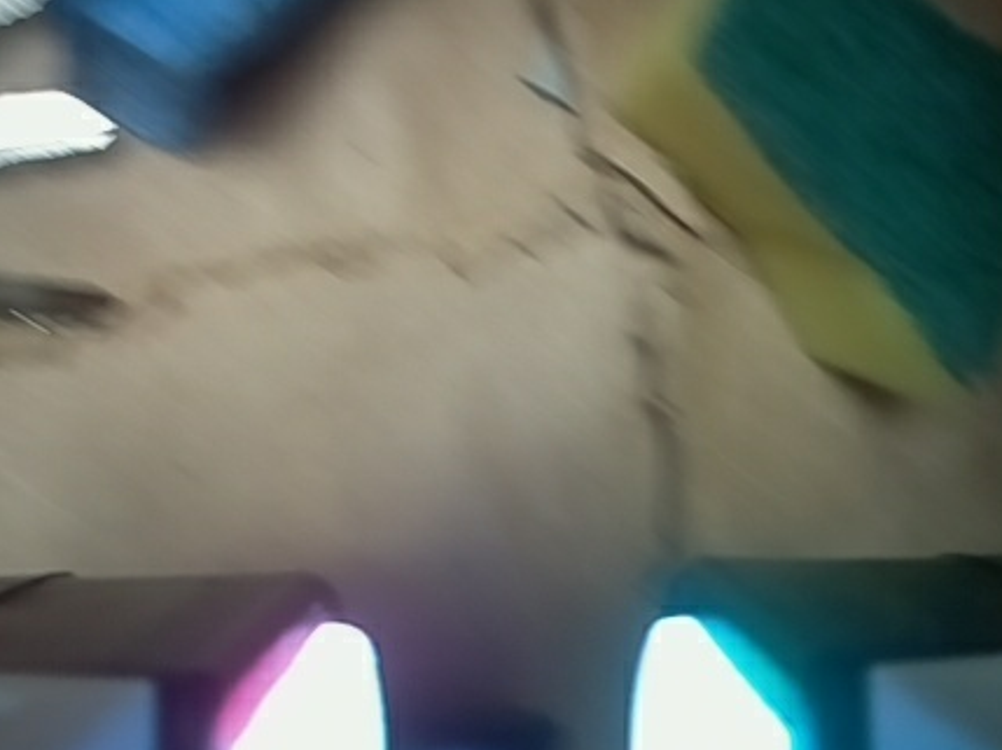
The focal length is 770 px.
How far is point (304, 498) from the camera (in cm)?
10.5
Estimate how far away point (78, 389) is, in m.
0.101
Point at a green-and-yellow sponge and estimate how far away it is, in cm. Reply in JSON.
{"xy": [867, 143], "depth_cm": 8.9}
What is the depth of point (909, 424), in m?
0.119
